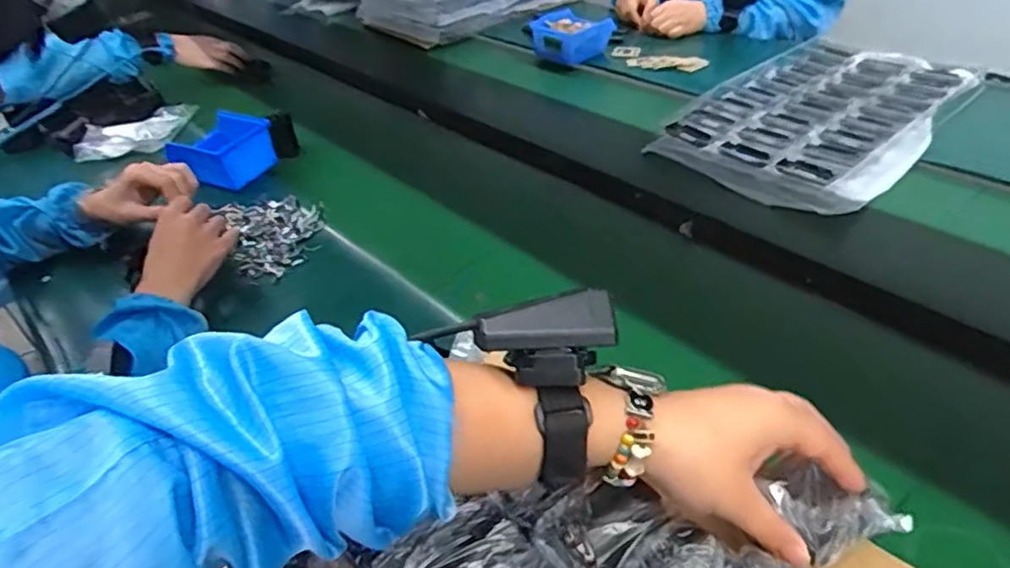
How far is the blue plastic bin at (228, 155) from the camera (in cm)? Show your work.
Endpoints: (165, 153), (276, 153)
Actual span ≈ 16.9 cm
Apparent span = 276 - 165 = 111 px
Focal length ≈ 650 px
Distance = focal length · actual span / apparent span = 650 · 16.9 / 111 = 99.0 cm
